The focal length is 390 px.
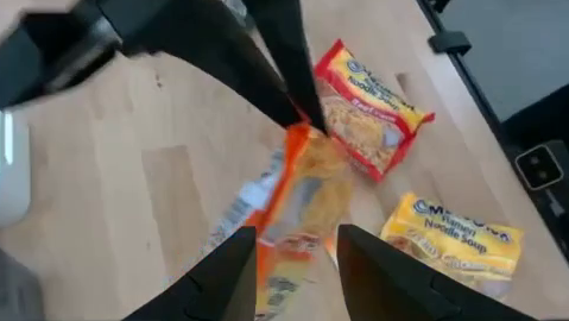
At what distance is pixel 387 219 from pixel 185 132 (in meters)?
0.239

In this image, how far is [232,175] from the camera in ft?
1.344

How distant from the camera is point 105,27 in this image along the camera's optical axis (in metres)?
0.144

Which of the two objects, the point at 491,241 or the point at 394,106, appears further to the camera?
the point at 394,106

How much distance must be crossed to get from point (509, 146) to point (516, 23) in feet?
5.724

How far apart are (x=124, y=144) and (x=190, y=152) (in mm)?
71

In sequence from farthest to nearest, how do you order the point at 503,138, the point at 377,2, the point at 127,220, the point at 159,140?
the point at 377,2 → the point at 503,138 → the point at 159,140 → the point at 127,220

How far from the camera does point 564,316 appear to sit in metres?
0.410

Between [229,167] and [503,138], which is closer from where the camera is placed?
[229,167]

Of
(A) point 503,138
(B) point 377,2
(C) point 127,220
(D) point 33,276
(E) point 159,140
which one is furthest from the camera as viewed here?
(B) point 377,2

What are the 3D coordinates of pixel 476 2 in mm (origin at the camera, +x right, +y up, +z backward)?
(915, 751, -1910)

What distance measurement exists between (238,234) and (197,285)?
2.9 centimetres

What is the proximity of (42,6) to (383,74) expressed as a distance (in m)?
0.434

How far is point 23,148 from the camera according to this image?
1.168ft

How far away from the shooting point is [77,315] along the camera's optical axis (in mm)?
326

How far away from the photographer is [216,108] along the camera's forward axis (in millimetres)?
441

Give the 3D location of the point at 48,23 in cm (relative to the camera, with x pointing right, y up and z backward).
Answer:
(-8.7, 5.1, -13.7)

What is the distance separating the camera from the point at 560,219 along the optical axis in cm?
45.3

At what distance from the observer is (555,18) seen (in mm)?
1964

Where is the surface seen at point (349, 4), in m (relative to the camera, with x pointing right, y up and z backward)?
(0.090, 0.219, -0.551)

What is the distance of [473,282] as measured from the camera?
368mm

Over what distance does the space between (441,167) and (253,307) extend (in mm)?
417

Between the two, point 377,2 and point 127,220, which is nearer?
point 127,220
